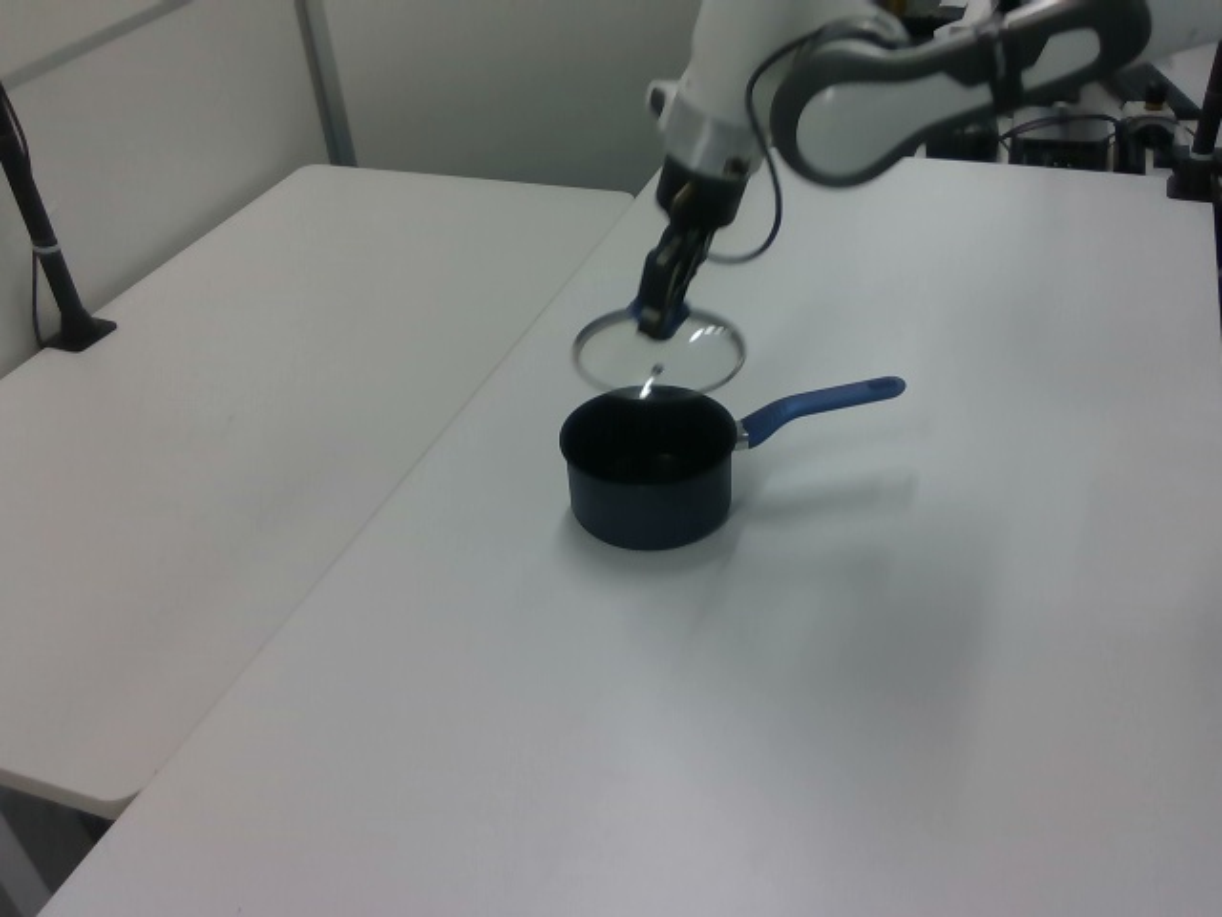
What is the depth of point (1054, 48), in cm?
78.5
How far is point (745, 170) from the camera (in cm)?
95.2
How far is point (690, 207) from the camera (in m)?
0.989
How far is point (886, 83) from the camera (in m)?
0.809
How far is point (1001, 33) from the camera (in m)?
0.786
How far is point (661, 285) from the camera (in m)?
1.010
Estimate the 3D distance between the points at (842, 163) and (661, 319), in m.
0.272
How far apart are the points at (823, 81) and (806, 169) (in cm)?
6.5
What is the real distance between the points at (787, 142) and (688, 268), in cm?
20.4
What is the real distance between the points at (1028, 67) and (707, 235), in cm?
32.9
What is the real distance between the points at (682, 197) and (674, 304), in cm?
15.6
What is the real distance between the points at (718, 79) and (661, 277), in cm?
17.3
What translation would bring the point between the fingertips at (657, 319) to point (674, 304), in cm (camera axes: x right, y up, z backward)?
1.7, 1.7, -1.6
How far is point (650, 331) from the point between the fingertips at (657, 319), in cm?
4.3
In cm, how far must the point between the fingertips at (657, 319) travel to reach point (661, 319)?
4.3
